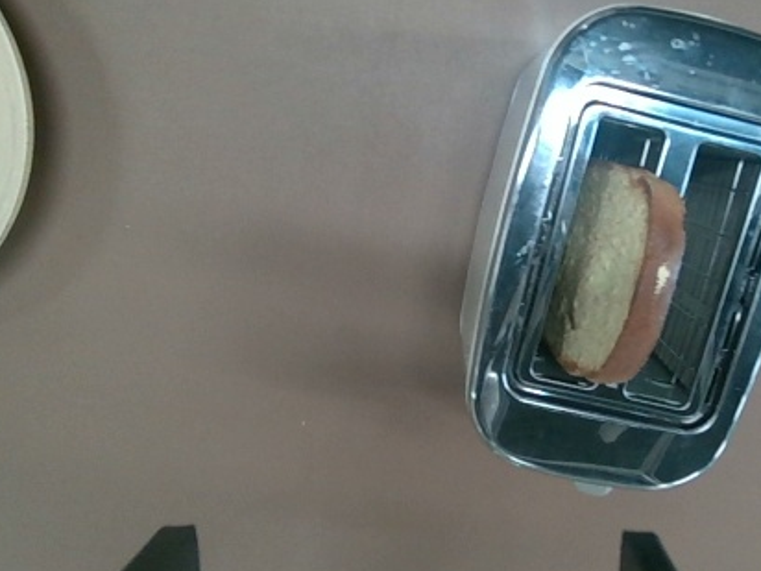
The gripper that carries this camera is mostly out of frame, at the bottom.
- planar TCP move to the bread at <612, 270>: 83 millimetres to the right, then 47 millimetres up.
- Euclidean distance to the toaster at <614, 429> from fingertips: 240 millimetres.
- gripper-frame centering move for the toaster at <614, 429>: 93 millimetres to the right, then 42 millimetres down.
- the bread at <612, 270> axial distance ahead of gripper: 185 millimetres.
